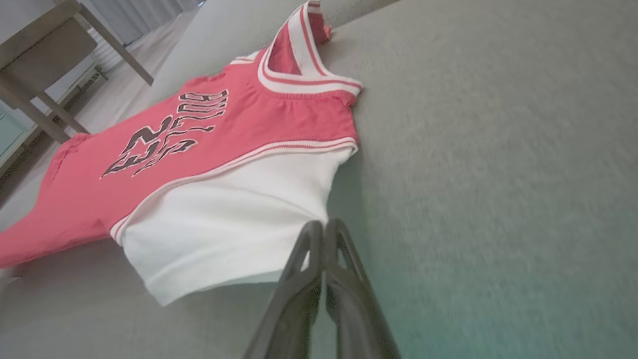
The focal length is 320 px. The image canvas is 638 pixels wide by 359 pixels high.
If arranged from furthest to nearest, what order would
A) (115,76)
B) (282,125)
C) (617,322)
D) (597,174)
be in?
(115,76) > (282,125) > (597,174) > (617,322)

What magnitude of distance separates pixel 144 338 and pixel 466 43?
30.6 cm

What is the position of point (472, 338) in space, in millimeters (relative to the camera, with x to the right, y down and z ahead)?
(63, 64, 123)

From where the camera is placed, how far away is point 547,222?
138mm

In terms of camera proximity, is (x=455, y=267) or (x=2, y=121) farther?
(x=2, y=121)

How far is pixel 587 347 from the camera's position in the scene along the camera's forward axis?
106mm

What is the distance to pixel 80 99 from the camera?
2.78m

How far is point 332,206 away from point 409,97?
0.327 ft

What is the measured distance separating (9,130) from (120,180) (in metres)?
2.57

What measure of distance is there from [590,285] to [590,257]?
0.01m

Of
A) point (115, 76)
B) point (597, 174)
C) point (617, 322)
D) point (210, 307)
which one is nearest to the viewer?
point (617, 322)

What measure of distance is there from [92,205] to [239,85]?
0.544 ft

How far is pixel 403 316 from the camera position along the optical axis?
13.8 centimetres

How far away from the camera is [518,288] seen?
0.13m

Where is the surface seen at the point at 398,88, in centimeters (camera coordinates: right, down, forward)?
(5.8, -6.6, 23.8)

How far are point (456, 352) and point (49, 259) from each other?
1.178ft

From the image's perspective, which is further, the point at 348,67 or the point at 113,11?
the point at 113,11

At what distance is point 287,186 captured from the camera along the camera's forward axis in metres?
0.17

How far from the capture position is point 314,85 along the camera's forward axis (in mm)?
255

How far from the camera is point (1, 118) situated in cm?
199.1

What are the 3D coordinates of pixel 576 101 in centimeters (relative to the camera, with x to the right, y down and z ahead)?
(14.0, -4.3, 17.2)

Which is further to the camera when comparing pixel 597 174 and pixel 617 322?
pixel 597 174

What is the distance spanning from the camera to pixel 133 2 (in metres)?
3.50
